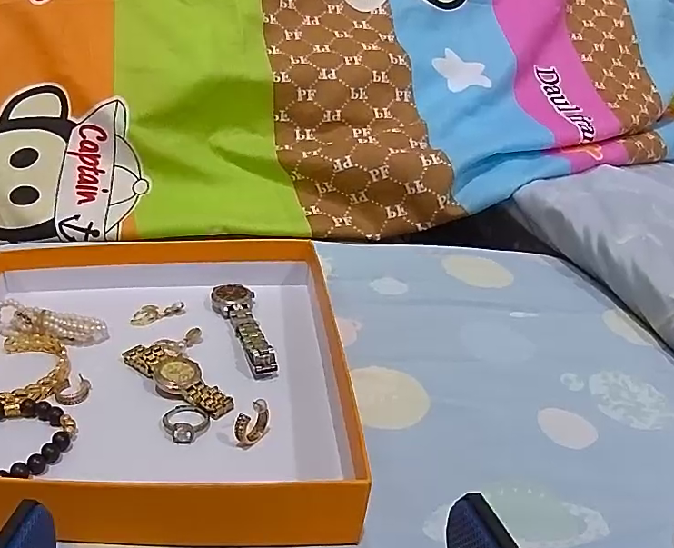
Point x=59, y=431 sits 20.9cm from the camera.
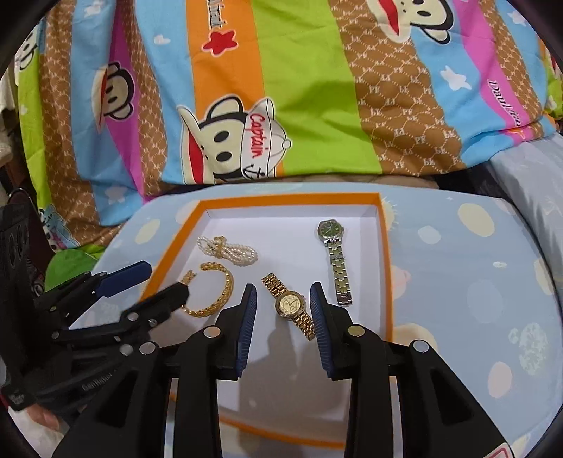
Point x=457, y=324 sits 11.7cm from the camera.
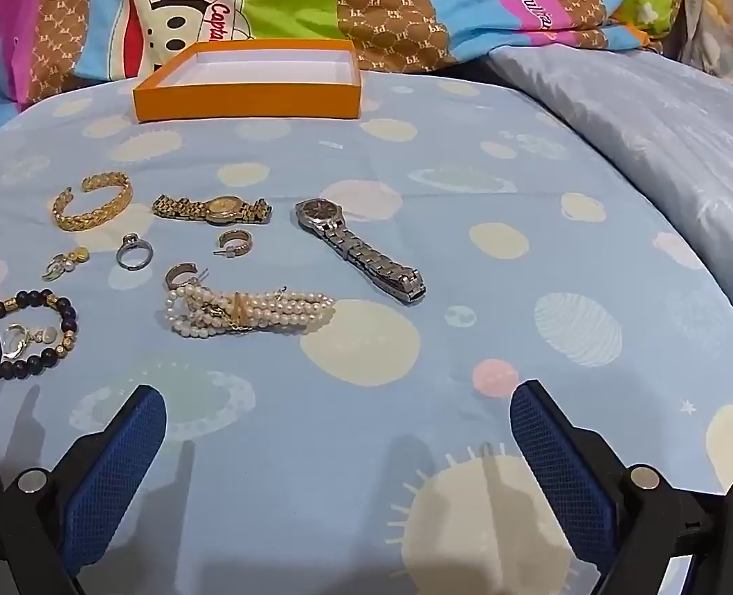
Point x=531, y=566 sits 11.5cm from the camera.
